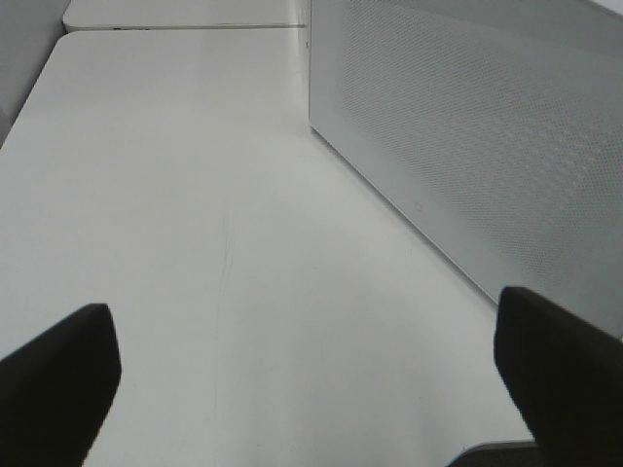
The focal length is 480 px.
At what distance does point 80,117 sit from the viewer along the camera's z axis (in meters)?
0.559

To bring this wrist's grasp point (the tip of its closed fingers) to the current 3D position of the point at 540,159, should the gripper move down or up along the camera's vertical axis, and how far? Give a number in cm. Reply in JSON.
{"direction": "up", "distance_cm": 6.5}

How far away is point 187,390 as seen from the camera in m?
0.350

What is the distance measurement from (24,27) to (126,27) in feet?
0.436

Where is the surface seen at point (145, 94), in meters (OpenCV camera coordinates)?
(-0.199, -0.143, 0.586)

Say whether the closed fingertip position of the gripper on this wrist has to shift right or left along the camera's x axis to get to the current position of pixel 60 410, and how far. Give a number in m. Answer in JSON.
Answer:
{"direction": "left", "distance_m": 0.049}

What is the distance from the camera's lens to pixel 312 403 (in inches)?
13.53

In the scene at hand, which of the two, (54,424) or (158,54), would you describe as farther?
(158,54)

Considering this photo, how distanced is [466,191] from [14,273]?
383 mm

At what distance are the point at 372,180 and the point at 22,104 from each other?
43.3 cm

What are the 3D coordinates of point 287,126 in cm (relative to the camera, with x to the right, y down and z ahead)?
(-2.5, -9.7, 54.6)

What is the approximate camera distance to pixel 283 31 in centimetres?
68.2

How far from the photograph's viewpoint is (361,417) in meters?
0.337

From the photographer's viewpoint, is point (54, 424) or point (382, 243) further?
point (382, 243)

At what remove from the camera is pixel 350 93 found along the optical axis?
44.8 cm

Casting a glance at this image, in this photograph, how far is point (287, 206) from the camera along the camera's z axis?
467 millimetres

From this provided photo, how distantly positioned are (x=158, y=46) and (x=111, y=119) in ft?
0.523

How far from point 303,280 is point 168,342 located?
11.8cm

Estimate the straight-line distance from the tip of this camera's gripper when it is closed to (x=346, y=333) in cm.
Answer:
26.7

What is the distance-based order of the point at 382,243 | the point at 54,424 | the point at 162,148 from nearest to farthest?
1. the point at 54,424
2. the point at 382,243
3. the point at 162,148

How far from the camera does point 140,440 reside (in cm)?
32.8

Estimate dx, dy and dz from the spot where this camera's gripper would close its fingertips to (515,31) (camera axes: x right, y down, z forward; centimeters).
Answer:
(11.8, -13.6, 15.8)

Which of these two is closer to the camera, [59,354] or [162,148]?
[59,354]

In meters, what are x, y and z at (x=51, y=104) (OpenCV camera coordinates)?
(-0.306, -0.128, 0.574)

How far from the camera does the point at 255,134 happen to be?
0.537 meters

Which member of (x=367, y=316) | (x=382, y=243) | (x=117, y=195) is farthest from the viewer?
(x=117, y=195)

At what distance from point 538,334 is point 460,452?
0.263 meters
